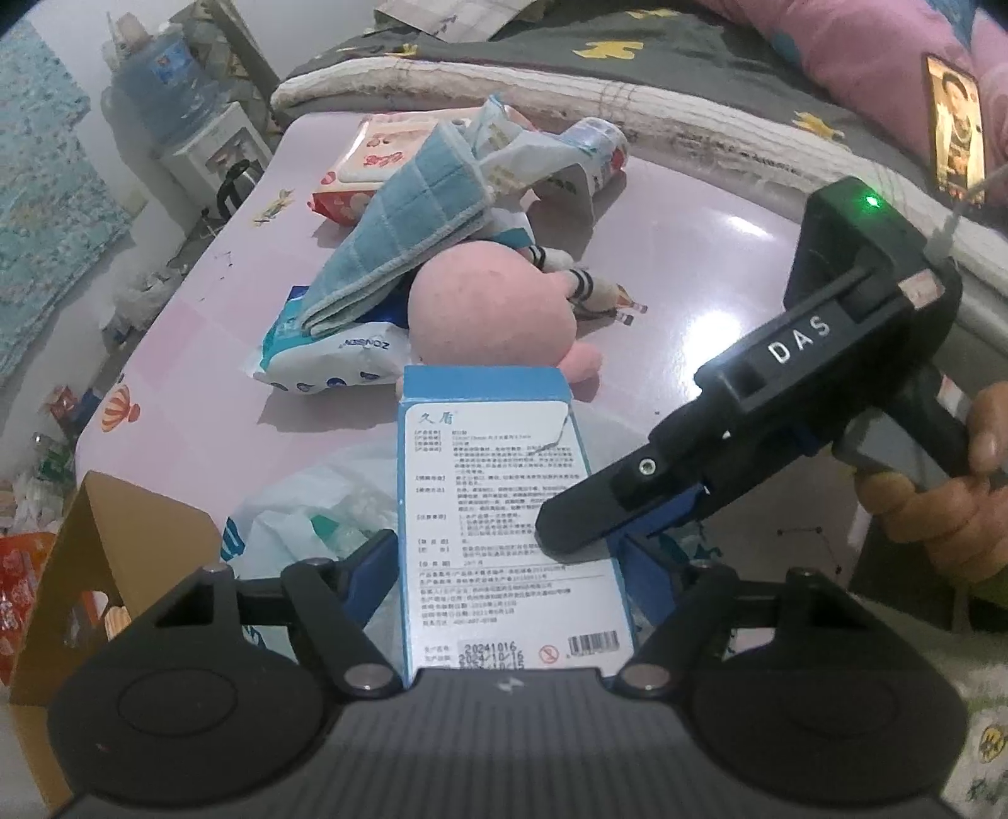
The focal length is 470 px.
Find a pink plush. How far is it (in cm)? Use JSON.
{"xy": [481, 305], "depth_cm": 23.9}
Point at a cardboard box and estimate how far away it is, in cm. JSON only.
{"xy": [127, 541], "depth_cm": 19.1}
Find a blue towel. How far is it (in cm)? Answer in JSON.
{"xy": [435, 200], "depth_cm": 25.0}
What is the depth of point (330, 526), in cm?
17.2
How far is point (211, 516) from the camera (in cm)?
31.1
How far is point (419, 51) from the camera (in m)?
0.39
